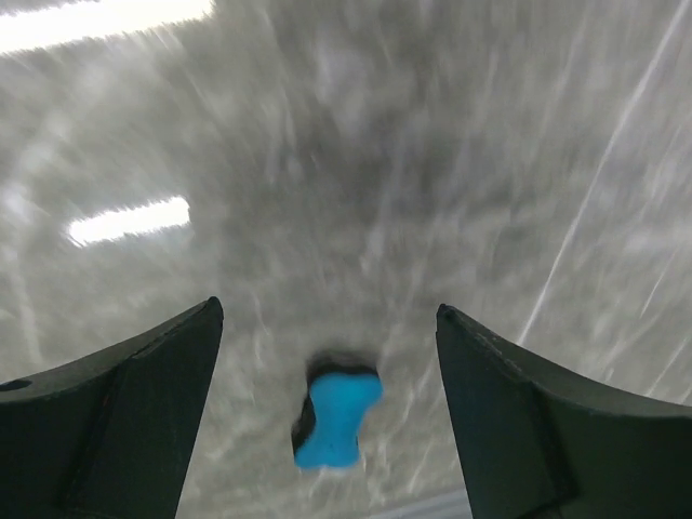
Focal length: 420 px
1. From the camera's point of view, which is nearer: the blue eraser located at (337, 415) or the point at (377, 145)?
the point at (377, 145)
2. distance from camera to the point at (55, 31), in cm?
roughly 14.5cm
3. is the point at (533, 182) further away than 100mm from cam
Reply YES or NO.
YES
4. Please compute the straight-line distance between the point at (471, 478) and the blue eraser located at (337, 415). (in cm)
roughly 12.6cm
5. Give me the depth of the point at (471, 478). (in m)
roughly 0.105m
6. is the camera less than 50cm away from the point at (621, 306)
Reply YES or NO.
YES
